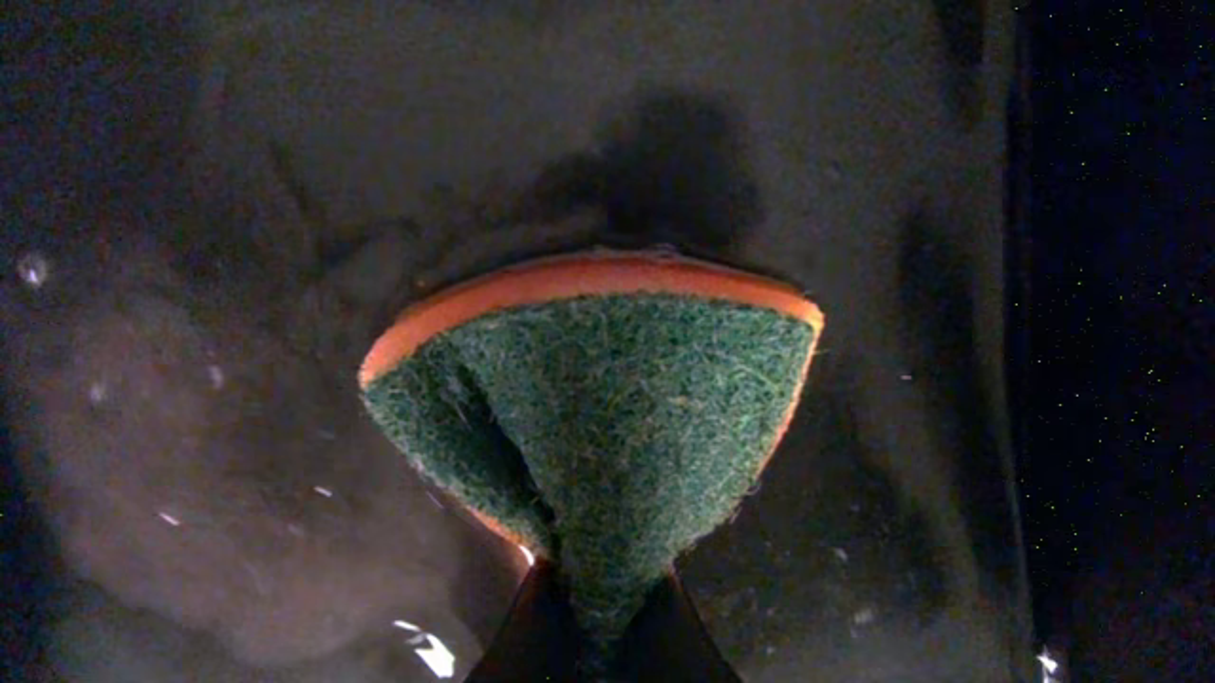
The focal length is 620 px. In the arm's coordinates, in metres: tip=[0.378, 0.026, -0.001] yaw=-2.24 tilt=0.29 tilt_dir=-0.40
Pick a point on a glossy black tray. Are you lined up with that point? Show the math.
Glossy black tray: at (230, 228)
Spot straight below the gripper: (603, 551)
Gap right in the image ≈ -0.054 m
Gap up in the image ≈ 0.050 m
Image right, in the arm's axes = (cos(yaw), sin(yaw)) = (cos(-2.24), sin(-2.24)) = (-0.620, -0.784)
Image up, in the arm's axes = (-sin(yaw), cos(yaw)) = (0.784, -0.620)
Move = gap right · image right + gap up · image up = -0.054 · (-0.620, -0.784) + 0.050 · (0.784, -0.620) = (0.073, 0.011) m
Target = tip + move = (0.378, 0.026) + (0.073, 0.011) = (0.451, 0.037) m
Distance to move = √(0.073² + 0.011²) = 0.074 m
Lined up (within 0.02 m)? 0.074 ≥ 0.02, so no
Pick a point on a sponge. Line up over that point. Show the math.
Sponge: at (608, 406)
Spot straight below the gripper: (603, 551)
Gap right in the image ≈ 0.002 m
Gap up in the image ≈ 0.028 m
Image right, in the arm's axes = (cos(yaw), sin(yaw)) = (cos(-2.24), sin(-2.24)) = (-0.620, -0.784)
Image up, in the arm's axes = (-sin(yaw), cos(yaw)) = (0.784, -0.620)
Move = gap right · image right + gap up · image up = 0.002 · (-0.620, -0.784) + 0.028 · (0.784, -0.620) = (0.021, -0.019) m
Target = tip + move = (0.378, 0.026) + (0.021, -0.019) = (0.399, 0.007) m
Distance to move = √(0.021² + (-0.019)²) = 0.028 m
Already lined up (within 0.02 m)? 0.028 ≥ 0.02, so no
